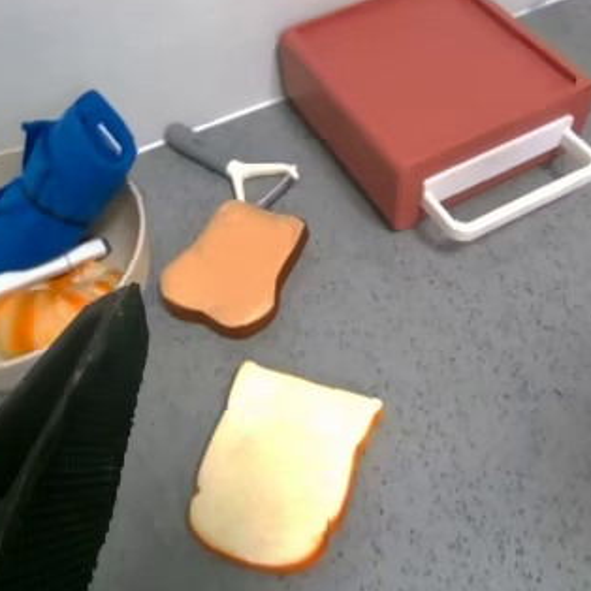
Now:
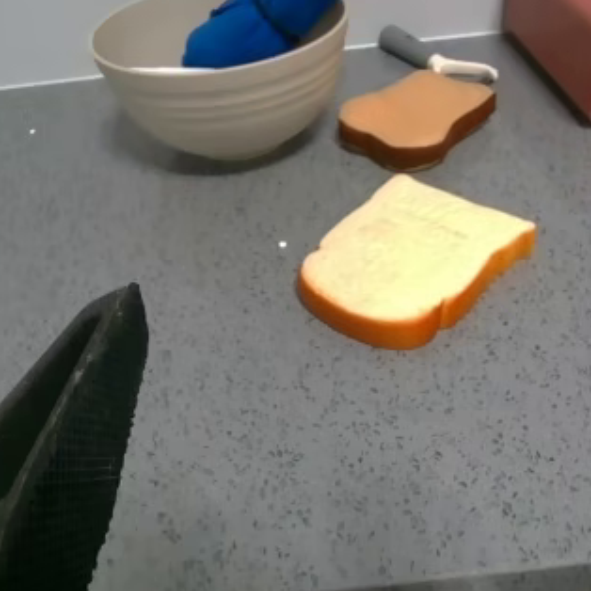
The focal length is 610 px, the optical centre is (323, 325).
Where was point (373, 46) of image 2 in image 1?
[160, 144]
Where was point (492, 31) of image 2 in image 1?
[275, 98]
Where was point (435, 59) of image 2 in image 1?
[233, 166]
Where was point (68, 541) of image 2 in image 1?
on the gripper
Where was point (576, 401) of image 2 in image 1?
[454, 582]
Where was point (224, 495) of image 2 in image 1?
out of view
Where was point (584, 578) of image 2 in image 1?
out of view
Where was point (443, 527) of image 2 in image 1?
out of view
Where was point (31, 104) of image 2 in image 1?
out of view
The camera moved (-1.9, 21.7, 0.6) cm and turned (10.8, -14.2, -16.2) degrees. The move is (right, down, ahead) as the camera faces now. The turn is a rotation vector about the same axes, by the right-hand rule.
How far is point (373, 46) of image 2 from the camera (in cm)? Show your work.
Same point in image 1: (160, 144)
Lens distortion: small
With the camera's turn undone = (160, 144) rotated by (-10.8, 14.2, 16.2) degrees = (354, 251)
Shift in y = 251 - 46 = 205 px
Pixels from centre = 251 - 325 = -74 px
Depth = (focal length * move down - pixels from centre * move ahead) / shift = (610 * 21.7 - (-74) * 0.6) / 205 = (13237 - (-44.4)) / 205 = 13281.4 / 205 = 64.8 cm
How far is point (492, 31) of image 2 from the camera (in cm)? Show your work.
Same point in image 1: (275, 98)
Lens distortion: small
With the camera's turn undone = (275, 98) rotated by (-10.8, 14.2, 16.2) degrees = (472, 234)
Shift in y = 234 - 31 = 203 px
Pixels from centre = 234 - 325 = -91 px
Depth = (focal length * move down - pixels from centre * move ahead) / shift = (610 * 21.7 - (-91) * 0.6) / 203 = (13237 - (-54.6)) / 203 = 13291.6 / 203 = 65.5 cm
